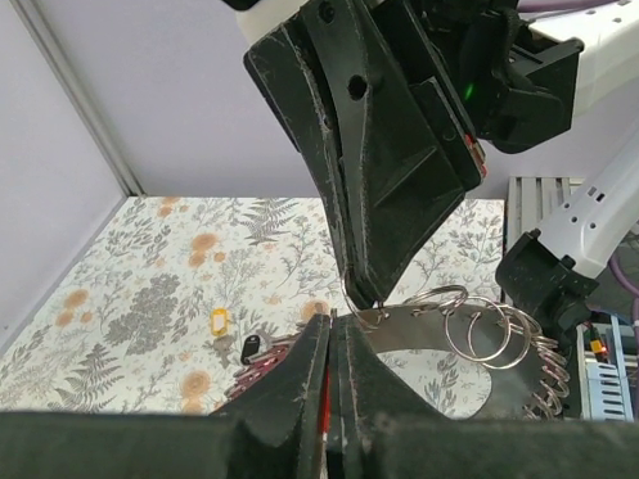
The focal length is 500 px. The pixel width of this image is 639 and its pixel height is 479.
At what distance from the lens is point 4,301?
794 mm

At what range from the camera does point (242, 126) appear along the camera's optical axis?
0.879 metres

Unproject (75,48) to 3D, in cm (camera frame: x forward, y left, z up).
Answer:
(85.9, 40.6, 31.8)

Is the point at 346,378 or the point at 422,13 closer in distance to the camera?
the point at 346,378

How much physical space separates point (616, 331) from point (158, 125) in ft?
2.616

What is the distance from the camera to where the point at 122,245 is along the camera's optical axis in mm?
891

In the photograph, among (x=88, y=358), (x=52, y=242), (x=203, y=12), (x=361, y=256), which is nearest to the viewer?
(x=361, y=256)

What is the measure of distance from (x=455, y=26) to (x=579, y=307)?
33.1cm

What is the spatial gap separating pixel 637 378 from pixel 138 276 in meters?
0.713

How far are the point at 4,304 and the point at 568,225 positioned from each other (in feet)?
2.661

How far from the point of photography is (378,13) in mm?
208

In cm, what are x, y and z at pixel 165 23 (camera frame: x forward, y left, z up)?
(78.7, 23.5, 32.9)

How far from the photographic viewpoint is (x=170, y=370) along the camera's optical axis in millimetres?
664

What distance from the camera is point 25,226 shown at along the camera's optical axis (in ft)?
2.718

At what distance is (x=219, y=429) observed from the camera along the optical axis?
0.034m

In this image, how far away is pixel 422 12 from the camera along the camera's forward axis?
0.258 m

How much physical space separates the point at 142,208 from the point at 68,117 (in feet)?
0.653

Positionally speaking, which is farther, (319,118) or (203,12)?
(203,12)

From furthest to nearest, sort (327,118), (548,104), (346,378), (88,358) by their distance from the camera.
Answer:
1. (88,358)
2. (548,104)
3. (327,118)
4. (346,378)

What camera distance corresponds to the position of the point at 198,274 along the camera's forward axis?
792 mm

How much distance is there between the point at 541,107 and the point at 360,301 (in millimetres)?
206

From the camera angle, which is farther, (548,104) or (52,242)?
(52,242)

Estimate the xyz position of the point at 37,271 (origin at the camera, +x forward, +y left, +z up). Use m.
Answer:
(0.852, 0.472, -0.055)
